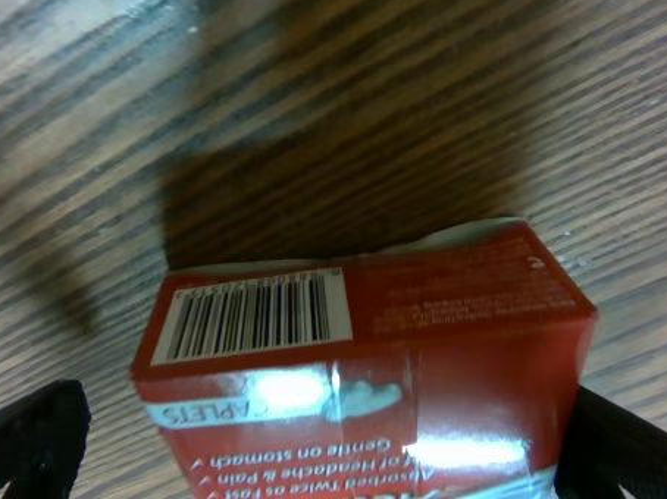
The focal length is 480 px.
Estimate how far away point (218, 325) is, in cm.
7.9
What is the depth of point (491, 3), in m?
0.072
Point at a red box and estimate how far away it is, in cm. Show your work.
Location: (356, 376)
Opposite edges: (135, 359), (583, 357)
Span in the image = sqrt((583 - 135)^2 + (359 - 357)^2) = 448 px
Real span ≈ 6.9 cm
Depth = focal length * real span / span in the image = 480 * 6.9 / 448 = 7.4 cm
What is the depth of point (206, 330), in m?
0.078
